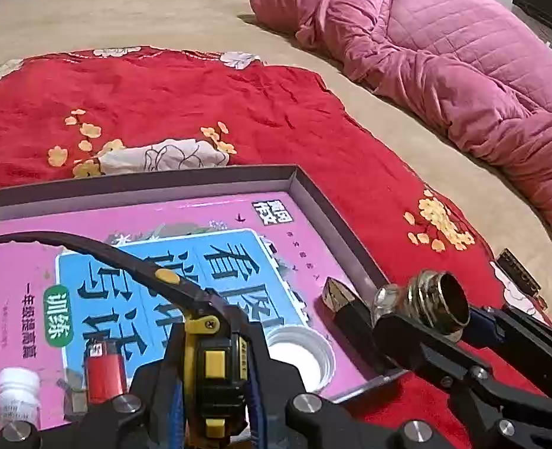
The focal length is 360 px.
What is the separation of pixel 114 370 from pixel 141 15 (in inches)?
39.30

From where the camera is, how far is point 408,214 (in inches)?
16.48

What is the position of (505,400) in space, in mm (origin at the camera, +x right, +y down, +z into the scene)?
(86, 61, 101)

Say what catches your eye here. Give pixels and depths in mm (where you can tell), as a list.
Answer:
- small white bottle (19, 394): 137 mm
- red lighter (103, 374): 176 mm
- tray (128, 188): 295 mm
- yellow-and-black tape measure (214, 368): 84 mm
- pink book (128, 253)
- white lid (303, 356)

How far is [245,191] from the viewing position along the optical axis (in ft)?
1.16

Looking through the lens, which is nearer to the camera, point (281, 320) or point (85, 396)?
point (85, 396)

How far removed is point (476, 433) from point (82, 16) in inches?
43.82

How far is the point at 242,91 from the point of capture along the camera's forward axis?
0.55m

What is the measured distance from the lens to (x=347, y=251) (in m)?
0.30

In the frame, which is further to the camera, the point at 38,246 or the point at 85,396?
the point at 38,246

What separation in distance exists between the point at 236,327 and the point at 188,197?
0.810 ft

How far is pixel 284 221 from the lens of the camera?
0.34m

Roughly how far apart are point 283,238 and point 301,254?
0.072ft

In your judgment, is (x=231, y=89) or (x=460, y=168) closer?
(x=231, y=89)

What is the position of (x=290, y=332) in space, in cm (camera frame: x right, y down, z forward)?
(1.1, 7.1, 23.3)

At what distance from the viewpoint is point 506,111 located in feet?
2.07

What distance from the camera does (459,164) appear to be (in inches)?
24.70

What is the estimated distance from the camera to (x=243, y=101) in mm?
517
